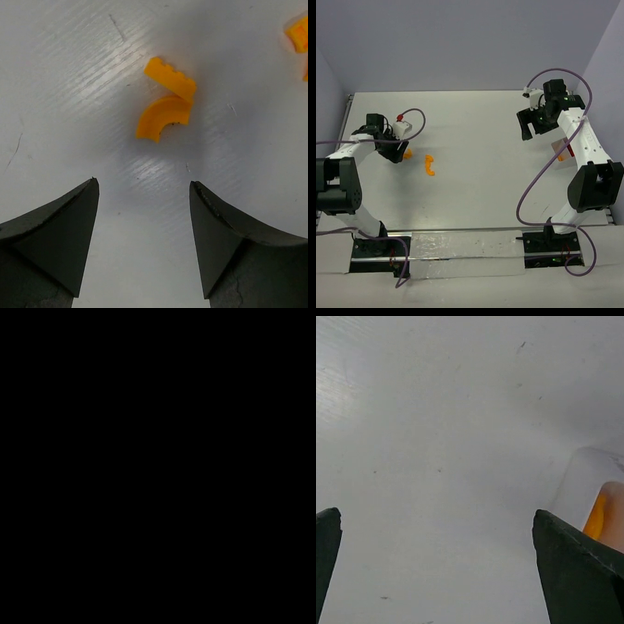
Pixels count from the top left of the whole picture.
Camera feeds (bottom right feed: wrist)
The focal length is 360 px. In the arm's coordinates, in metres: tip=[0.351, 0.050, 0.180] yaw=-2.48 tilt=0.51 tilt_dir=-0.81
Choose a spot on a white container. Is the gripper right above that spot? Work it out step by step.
White container: at (572, 483)
Spot straight below the gripper: (455, 422)
Offset right in the picture: about 0.097 m
Offset up in the picture: about -0.044 m
Picture right, in the arm's axes = (cos(yaw), sin(yaw)) = (cos(-2.48), sin(-2.48)) = (-0.789, -0.614)
Picture up, in the arm's axes = (-sin(yaw), cos(yaw)) = (0.614, -0.789)
Move = offset right * picture right + offset up * picture up = 0.097 * (-0.789, -0.614) + (-0.044) * (0.614, -0.789) = (-0.104, -0.025) m
Goal = tip + move = (0.351, 0.050) + (-0.104, -0.025) = (0.247, 0.025) m
Distance to move = sqrt((-0.104)^2 + (-0.025)^2) = 0.107 m
Lined up (within 0.02 m)? 0.107 >= 0.02, so no
